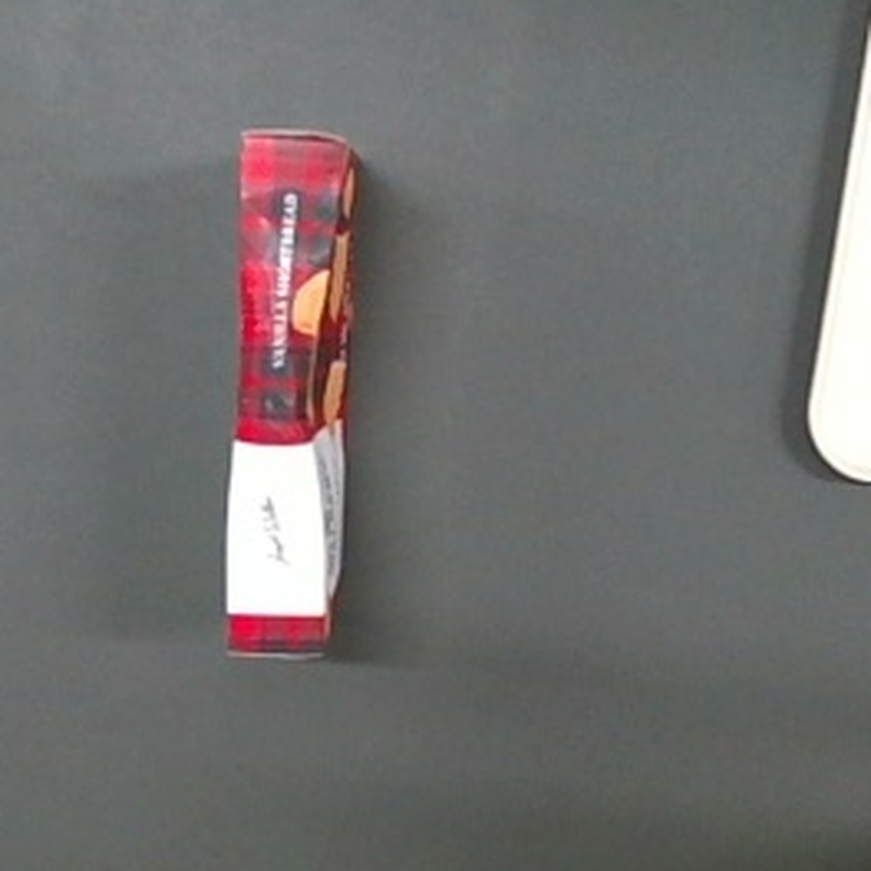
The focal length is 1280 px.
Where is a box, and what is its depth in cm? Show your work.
Location: (295, 394)
Opposite edges: (281, 652), (296, 134)
Size in pixels = √((296 - 281)² + (652 - 134)²) = 518 px
Real size ≈ 21.3 cm
Distance from the camera = focal length · real size / size in pixels = 1280 · 21.3 / 518 = 52.6 cm
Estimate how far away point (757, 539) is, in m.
0.619
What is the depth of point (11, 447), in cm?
62.6
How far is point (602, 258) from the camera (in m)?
0.594
